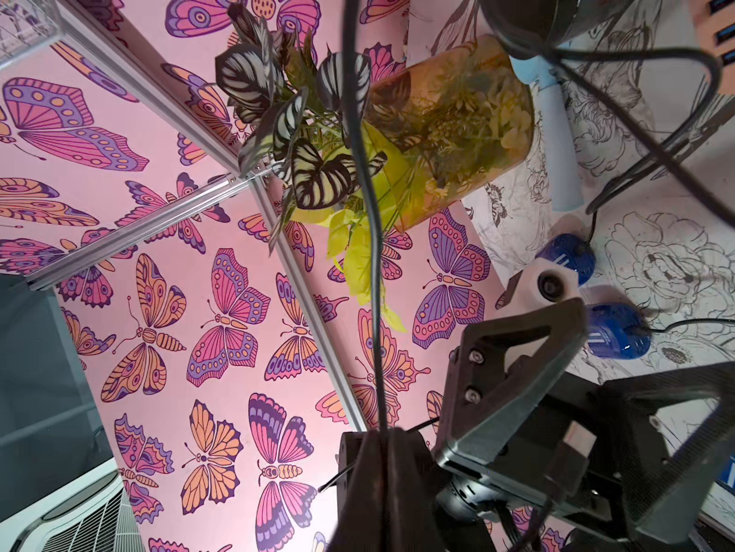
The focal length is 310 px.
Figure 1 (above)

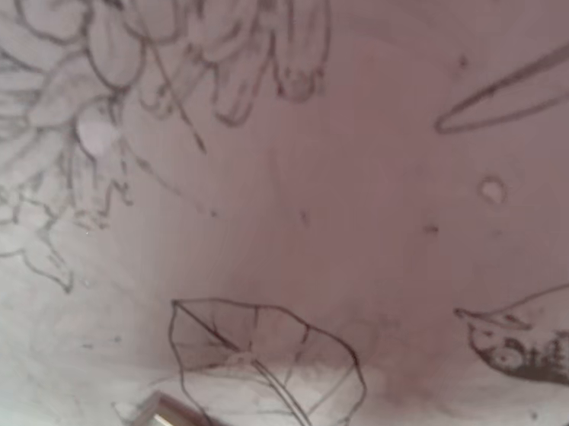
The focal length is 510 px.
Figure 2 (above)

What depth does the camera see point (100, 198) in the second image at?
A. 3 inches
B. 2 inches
A.
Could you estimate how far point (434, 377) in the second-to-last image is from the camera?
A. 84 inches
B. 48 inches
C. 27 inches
C.
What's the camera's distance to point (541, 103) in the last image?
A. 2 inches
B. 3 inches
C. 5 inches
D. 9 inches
B.
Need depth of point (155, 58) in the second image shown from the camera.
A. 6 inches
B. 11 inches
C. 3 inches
C.
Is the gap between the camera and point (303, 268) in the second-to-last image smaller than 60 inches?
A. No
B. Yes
B.
